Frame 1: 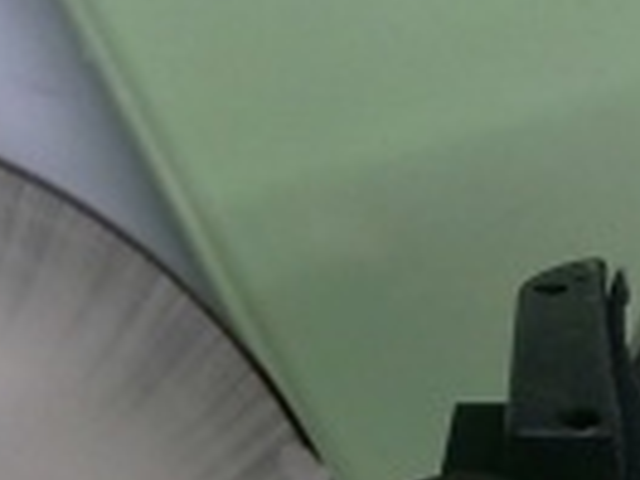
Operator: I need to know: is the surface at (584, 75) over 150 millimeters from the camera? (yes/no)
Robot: Yes
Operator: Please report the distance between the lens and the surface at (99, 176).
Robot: 201 millimeters
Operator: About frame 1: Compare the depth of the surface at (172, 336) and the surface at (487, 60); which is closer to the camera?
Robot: The surface at (172, 336)
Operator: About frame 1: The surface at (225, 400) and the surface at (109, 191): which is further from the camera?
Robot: The surface at (109, 191)
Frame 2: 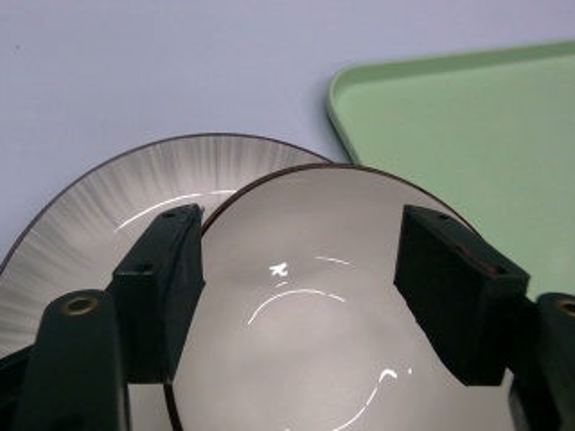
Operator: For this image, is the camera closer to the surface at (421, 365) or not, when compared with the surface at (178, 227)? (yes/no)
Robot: No
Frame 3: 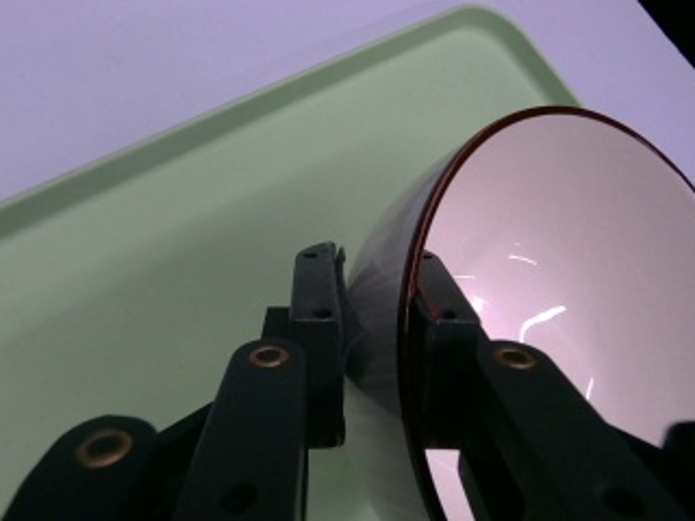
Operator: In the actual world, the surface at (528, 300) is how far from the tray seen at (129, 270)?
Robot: 146 millimeters
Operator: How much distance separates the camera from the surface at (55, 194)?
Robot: 161 millimeters
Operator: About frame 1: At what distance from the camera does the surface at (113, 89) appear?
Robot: 196 millimeters
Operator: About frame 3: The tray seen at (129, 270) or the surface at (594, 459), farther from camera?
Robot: The tray seen at (129, 270)
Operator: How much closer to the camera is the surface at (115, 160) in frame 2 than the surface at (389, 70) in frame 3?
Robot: 92 millimeters
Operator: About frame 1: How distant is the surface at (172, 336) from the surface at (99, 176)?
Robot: 46 millimeters
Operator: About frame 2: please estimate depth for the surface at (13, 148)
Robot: 184 millimeters
